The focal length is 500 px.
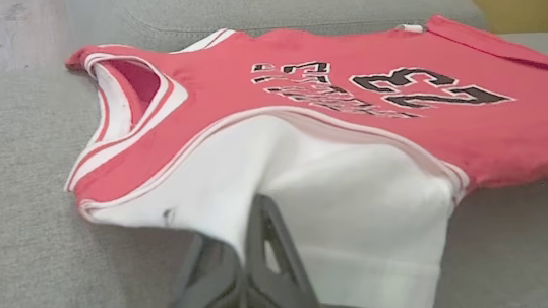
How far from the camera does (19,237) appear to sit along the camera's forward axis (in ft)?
0.712

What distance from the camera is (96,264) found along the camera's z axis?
21.0 cm

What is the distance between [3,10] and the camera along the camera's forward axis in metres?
1.380

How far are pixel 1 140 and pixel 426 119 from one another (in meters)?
0.246

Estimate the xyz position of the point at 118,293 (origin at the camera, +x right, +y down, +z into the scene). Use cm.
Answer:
(-6.4, 5.8, 20.0)

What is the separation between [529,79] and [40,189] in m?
0.352

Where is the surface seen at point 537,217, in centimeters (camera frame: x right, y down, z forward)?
(14.2, 3.4, 27.6)

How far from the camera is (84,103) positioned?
323 mm

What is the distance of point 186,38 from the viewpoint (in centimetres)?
57.7

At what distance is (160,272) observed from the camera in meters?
0.211

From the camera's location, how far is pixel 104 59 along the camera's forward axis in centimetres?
33.8

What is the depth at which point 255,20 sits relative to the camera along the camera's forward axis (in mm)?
608

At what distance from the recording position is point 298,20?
629 millimetres

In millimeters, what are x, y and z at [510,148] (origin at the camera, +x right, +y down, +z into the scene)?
(116, -2, 252)
